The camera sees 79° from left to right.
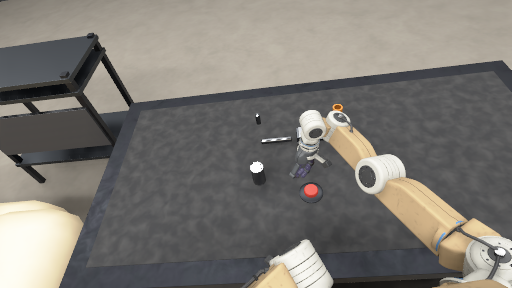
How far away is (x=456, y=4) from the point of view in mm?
3535

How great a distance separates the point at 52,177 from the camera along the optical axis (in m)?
2.663

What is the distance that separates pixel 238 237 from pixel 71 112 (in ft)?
5.001

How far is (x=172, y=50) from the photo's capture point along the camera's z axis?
376.6cm

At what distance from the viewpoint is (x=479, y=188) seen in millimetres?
1115

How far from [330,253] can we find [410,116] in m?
0.742

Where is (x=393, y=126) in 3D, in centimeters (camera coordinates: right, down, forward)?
(60.2, -7.7, 136.1)

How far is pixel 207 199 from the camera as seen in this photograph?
125.0 centimetres

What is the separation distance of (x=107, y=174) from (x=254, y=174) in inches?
27.87

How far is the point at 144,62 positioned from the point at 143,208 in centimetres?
284.0

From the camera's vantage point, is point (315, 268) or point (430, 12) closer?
point (315, 268)

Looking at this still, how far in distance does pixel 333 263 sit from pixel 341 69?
94.72 inches

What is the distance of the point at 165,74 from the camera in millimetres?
3448

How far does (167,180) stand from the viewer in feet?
4.407

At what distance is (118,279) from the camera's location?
109.0cm

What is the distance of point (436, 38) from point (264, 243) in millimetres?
3105

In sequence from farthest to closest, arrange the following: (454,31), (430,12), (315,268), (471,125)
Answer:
(430,12), (454,31), (471,125), (315,268)

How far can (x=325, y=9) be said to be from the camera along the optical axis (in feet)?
12.757

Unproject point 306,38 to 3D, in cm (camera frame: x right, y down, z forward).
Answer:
(57.2, -119.5, 351.8)

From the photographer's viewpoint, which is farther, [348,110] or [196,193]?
[348,110]

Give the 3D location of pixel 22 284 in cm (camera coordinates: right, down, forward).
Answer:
(-87.3, 52.5, 116.1)

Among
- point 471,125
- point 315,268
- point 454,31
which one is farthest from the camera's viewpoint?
point 454,31

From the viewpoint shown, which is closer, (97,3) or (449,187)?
(449,187)
